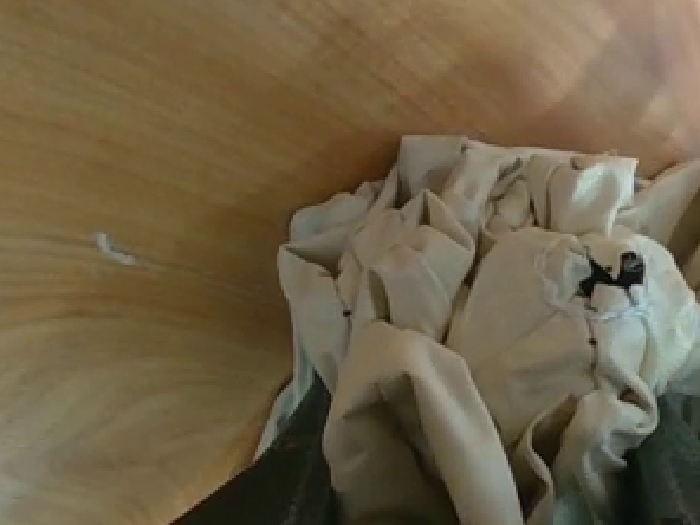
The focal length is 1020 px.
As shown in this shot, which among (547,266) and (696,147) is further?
(696,147)

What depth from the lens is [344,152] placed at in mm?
125

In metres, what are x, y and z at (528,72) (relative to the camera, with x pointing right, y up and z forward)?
(0.025, 0.026, 0.139)

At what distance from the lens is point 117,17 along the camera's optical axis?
94mm

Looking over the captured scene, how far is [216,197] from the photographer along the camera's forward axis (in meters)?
0.116

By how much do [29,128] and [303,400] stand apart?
5.1 centimetres

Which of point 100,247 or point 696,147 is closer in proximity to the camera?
point 100,247

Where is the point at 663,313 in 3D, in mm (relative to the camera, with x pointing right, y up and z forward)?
(39, -6, 122)

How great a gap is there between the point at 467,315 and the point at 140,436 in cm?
4.6

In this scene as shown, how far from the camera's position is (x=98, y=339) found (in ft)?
0.387

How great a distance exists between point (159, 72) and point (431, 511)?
2.09 inches

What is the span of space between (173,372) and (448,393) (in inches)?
1.55

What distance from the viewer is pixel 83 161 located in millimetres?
102

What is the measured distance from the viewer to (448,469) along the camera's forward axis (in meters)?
0.105

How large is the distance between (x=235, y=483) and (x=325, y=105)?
1.69 inches

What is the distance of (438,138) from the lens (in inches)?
5.26

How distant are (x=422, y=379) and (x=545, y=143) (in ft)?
0.200

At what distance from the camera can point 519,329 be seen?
0.115 meters

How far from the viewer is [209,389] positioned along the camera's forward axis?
13.7cm

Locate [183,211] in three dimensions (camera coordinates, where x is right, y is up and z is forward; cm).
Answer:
(-1.7, 0.5, 11.4)

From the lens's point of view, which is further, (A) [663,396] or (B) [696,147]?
(B) [696,147]
